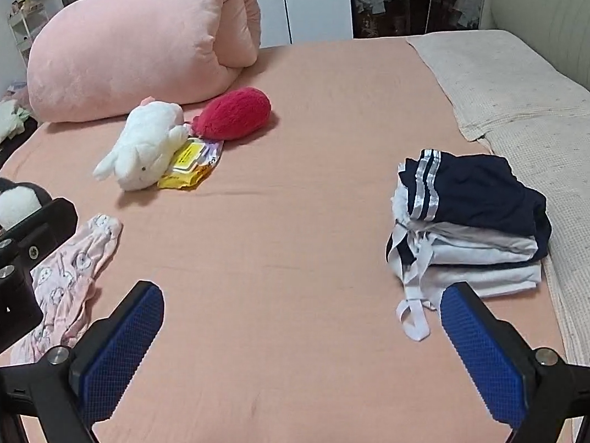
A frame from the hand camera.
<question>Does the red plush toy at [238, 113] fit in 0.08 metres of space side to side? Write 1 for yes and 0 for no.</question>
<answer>0</answer>
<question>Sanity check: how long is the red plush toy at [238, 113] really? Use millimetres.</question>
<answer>That's around 185 millimetres.</answer>
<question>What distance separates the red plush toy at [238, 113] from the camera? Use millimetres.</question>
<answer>It's about 728 millimetres away.</answer>
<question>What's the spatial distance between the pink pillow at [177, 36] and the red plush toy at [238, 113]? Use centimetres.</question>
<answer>My estimate is 31.5 centimetres.</answer>
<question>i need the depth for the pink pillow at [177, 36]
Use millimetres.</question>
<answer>That's 798 millimetres.</answer>
